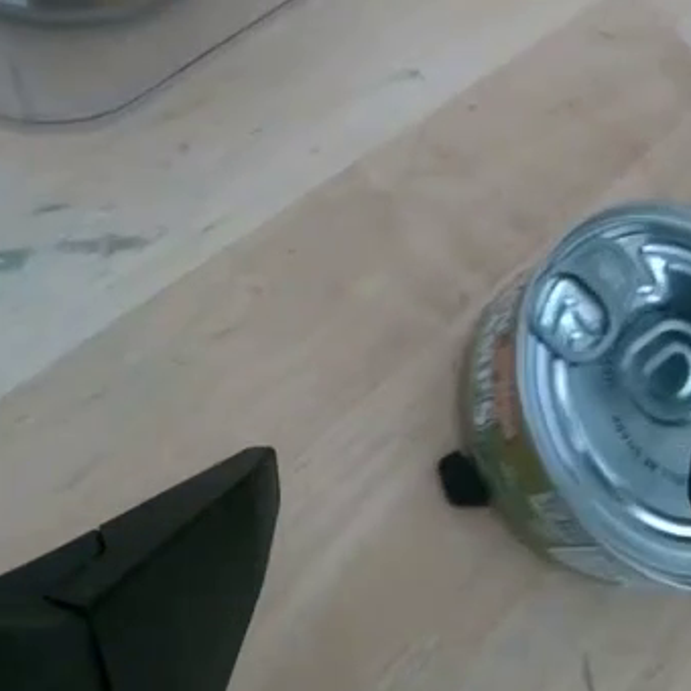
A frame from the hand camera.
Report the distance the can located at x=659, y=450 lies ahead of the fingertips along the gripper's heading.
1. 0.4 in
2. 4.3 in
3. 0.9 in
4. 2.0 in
3. 0.9 in
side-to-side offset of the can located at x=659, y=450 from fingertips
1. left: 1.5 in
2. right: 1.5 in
2. right: 1.5 in
